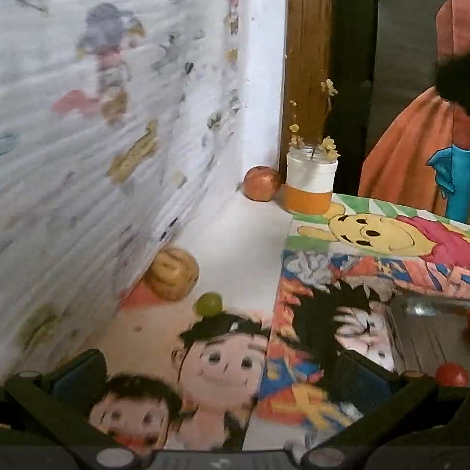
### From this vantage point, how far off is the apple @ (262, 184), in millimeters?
Estimated at 578 mm.

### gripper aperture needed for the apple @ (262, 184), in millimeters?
61 mm, roughly.

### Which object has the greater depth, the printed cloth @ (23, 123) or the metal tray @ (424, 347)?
The metal tray sits farther back.

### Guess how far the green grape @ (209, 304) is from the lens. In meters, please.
0.332 m from the camera.

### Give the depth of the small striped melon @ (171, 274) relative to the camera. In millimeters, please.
It's 336 mm away.

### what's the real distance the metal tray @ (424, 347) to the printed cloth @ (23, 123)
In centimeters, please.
About 36.0 cm, straight-line.

